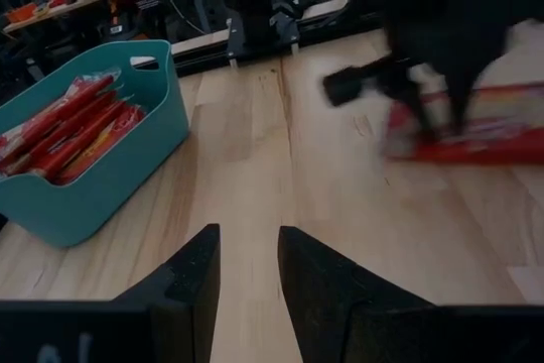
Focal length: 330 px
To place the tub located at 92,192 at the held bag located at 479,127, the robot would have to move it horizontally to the right in the image.
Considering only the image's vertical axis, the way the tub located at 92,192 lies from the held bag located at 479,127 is down.
